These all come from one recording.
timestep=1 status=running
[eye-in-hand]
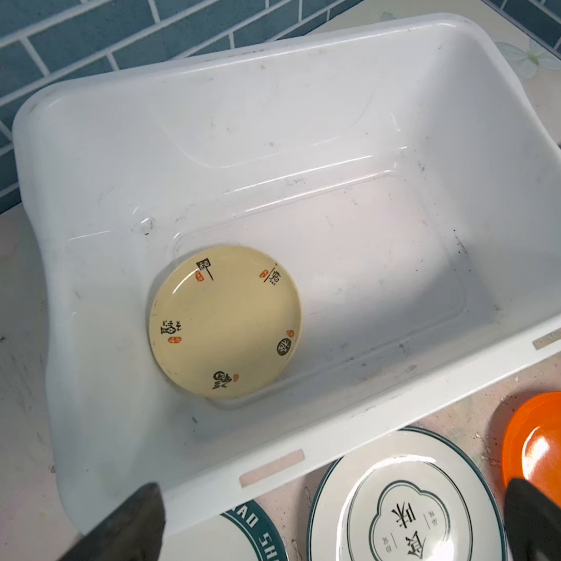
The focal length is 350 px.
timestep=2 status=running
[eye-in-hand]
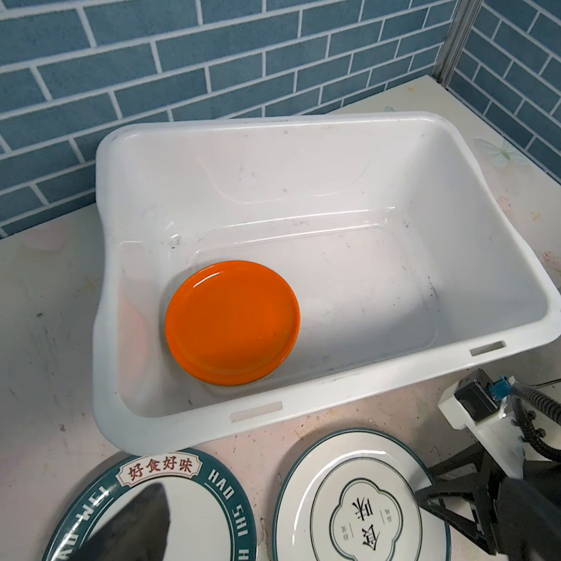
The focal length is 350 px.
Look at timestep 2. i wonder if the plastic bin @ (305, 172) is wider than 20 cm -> Yep
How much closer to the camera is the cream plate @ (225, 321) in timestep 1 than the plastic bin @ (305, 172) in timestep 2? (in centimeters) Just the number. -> 11.1
